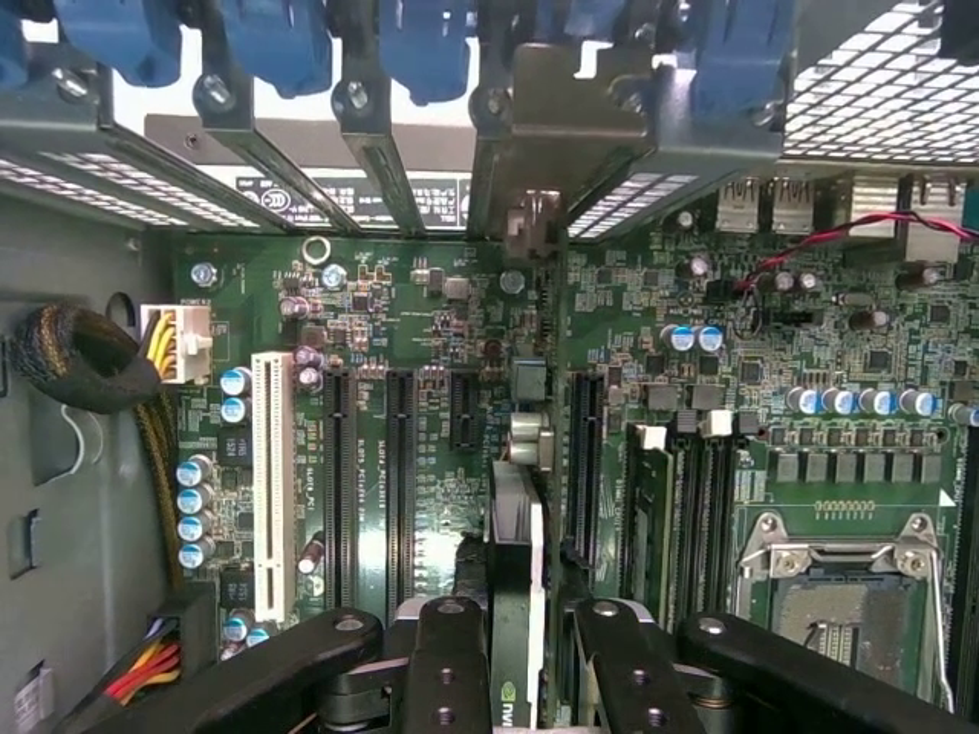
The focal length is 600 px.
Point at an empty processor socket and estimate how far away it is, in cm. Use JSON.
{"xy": [849, 589], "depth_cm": 21.3}
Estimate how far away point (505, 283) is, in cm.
20.0
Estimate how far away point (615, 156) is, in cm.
10.2
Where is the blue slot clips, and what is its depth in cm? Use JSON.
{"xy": [421, 38], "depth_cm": 7.7}
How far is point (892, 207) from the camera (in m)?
0.176
